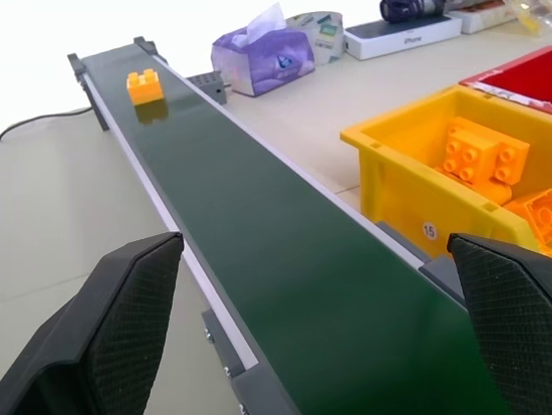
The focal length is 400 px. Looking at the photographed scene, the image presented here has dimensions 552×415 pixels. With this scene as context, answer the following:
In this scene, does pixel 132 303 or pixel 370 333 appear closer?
pixel 132 303

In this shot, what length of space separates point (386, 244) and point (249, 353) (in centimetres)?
8.0

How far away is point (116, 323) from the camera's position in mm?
65

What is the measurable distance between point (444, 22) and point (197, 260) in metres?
0.614

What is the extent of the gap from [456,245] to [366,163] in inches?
6.77

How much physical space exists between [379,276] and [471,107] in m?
0.203

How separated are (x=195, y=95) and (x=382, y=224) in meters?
0.259

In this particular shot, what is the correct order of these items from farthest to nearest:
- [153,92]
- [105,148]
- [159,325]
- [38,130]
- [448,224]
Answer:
1. [38,130]
2. [105,148]
3. [153,92]
4. [448,224]
5. [159,325]

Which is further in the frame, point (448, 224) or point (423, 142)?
point (423, 142)

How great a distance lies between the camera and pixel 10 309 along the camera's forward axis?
293mm

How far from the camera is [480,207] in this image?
0.623ft

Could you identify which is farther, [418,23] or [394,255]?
[418,23]

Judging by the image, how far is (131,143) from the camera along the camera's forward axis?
12.56 inches

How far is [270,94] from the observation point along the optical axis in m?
0.554

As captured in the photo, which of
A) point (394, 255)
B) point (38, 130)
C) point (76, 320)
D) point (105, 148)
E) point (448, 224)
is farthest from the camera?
point (38, 130)

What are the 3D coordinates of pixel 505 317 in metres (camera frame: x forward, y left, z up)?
(0.077, -0.046, -0.022)

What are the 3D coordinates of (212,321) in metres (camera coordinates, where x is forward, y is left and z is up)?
(0.163, 0.026, -0.047)

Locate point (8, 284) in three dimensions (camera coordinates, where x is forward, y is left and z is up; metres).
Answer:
(0.315, 0.215, -0.062)

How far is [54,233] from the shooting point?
1.183 feet

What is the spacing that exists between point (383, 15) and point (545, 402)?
2.269ft

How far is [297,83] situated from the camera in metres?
0.568

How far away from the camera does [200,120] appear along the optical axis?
33.8cm

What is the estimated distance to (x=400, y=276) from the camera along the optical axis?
164mm
